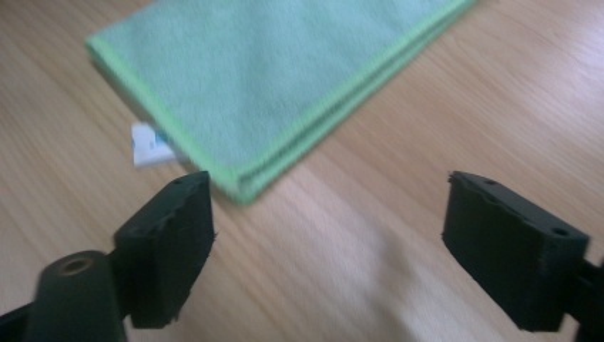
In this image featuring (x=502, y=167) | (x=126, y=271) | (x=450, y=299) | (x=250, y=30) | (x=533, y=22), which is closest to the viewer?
(x=126, y=271)

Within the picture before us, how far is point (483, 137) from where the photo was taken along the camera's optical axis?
0.151 m

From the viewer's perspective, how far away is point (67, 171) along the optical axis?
13.7cm

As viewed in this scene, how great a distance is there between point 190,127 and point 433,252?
0.117 metres

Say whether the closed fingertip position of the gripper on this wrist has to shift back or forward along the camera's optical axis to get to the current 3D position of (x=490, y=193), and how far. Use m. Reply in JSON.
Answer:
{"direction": "back", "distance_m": 0.034}

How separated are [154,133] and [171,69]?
34mm

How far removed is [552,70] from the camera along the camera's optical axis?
17.2 cm

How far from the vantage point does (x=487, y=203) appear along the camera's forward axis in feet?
0.254

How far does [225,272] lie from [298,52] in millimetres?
113

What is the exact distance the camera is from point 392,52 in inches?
6.61

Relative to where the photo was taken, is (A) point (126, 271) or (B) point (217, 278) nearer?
(A) point (126, 271)

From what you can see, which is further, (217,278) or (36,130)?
(36,130)

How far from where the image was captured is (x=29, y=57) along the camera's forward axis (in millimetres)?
166

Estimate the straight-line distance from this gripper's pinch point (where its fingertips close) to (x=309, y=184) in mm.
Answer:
26

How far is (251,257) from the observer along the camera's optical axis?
0.403ft

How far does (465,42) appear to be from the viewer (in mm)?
180

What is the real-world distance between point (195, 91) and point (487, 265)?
13.4 centimetres

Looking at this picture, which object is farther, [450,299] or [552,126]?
[552,126]

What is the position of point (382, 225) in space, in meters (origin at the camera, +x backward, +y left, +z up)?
(-0.130, -0.034, -0.023)

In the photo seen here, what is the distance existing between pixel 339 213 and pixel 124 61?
126 millimetres

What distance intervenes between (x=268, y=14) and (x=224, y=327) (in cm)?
15.4

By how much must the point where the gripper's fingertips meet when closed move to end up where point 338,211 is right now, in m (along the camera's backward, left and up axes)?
(-0.020, -0.007, -0.009)

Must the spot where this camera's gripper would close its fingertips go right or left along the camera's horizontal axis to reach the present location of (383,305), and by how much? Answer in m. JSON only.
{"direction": "right", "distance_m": 0.022}

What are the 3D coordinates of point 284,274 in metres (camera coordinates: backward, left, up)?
(-0.120, 0.006, -0.040)

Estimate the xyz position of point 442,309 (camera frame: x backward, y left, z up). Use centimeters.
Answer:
(-11.6, -5.4, -5.2)

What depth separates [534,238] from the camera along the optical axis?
0.065 metres

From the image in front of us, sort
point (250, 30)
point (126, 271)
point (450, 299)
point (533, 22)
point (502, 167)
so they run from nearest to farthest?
point (126, 271) → point (450, 299) → point (502, 167) → point (250, 30) → point (533, 22)
